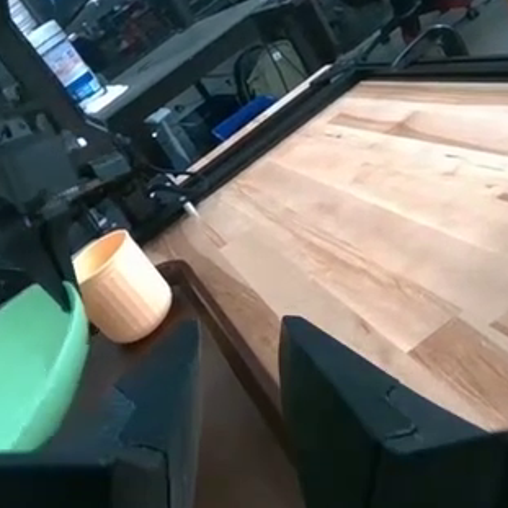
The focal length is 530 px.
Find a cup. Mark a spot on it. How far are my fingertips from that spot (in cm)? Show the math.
Where the fingertips would meet: pixel (236, 336), depth ≈ 10.9 cm
Cup: pixel (128, 293), depth ≈ 50.9 cm
Ahead = object depth − fingertip depth = 50.9 − 10.9 = 40.0 cm
Right of the fingertips ≈ -6.5 cm
Down from the fingertips ≈ 2.6 cm
Total distance = √(ahead² + right² + down²) = √(40.0² + (-6.5)² + 2.6²) = 40.6 cm
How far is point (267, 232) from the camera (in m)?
0.569
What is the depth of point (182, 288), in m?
0.562
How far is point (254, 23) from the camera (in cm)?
109.4
